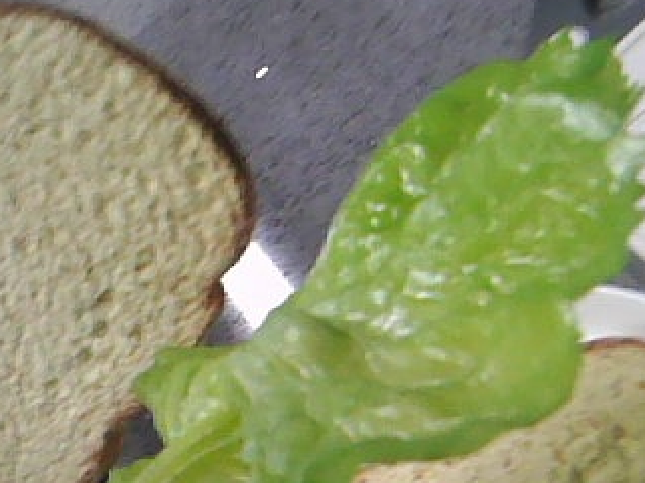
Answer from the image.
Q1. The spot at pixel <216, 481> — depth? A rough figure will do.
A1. 5 inches

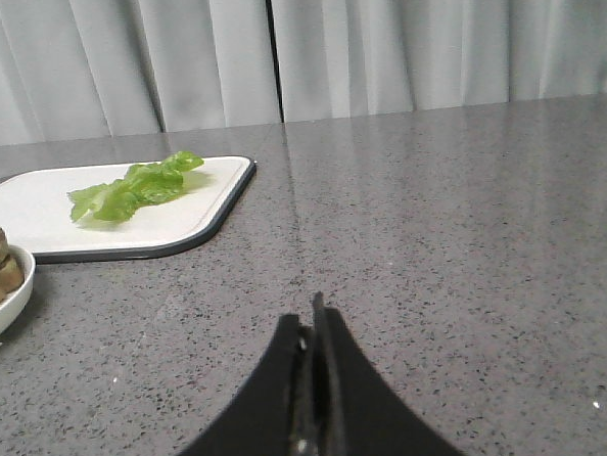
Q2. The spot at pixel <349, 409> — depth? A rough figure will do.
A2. 3 inches

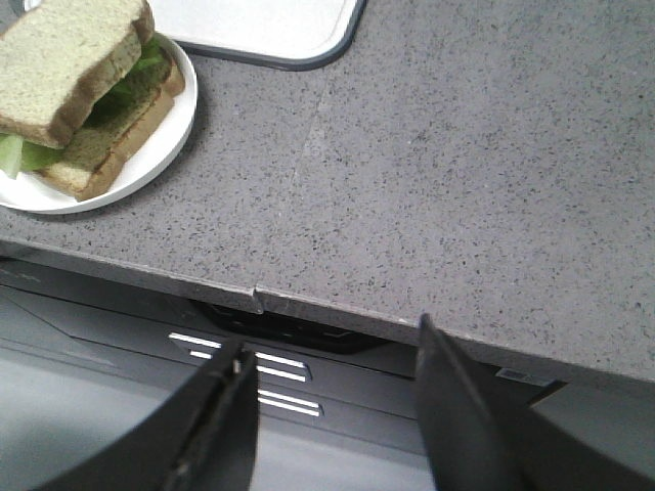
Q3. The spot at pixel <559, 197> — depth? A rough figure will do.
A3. 14 inches

